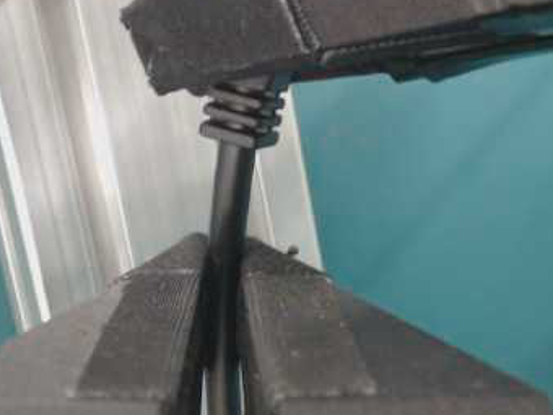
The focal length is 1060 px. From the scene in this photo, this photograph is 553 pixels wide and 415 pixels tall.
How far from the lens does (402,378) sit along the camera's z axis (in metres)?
0.09

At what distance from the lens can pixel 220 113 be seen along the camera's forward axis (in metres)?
0.15

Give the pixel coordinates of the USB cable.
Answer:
(226, 231)

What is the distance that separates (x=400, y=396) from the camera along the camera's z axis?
0.09 m

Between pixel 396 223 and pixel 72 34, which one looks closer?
pixel 72 34

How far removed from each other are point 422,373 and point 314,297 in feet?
0.10

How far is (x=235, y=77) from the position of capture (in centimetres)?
13.5

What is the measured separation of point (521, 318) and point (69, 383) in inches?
8.17

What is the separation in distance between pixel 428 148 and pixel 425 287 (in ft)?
0.11

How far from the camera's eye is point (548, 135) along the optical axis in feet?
0.92

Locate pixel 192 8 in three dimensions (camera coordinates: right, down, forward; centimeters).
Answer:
(-1.0, -2.4, 12.6)

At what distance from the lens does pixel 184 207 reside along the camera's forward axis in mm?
214

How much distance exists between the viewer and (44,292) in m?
0.20

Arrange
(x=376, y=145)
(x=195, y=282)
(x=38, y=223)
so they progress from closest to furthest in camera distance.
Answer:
(x=195, y=282) < (x=38, y=223) < (x=376, y=145)

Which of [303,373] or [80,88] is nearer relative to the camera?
[303,373]

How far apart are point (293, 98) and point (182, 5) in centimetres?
12.0

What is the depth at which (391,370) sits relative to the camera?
0.307ft

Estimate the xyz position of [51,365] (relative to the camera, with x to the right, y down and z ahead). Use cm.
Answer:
(-2.1, 1.4, 9.6)
